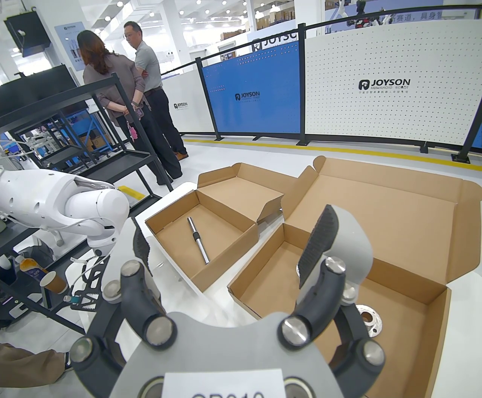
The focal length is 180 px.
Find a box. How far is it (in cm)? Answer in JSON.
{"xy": [228, 234], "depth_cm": 53.9}
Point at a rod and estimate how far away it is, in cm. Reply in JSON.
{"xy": [196, 236], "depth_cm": 54.3}
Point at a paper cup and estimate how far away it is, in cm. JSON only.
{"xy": [52, 282], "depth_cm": 66.1}
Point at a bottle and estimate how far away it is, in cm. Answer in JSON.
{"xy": [37, 270], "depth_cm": 67.5}
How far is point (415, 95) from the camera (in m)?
1.329
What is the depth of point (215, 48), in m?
3.098
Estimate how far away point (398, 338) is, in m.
0.270
